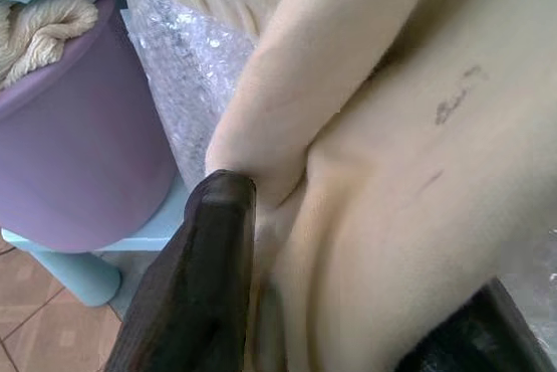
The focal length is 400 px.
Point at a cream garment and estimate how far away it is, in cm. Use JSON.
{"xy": [9, 39], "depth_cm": 28.0}
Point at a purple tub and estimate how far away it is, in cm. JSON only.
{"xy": [65, 163], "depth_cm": 38.2}
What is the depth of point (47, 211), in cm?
42.1
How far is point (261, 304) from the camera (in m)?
0.075
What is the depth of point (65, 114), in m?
0.344
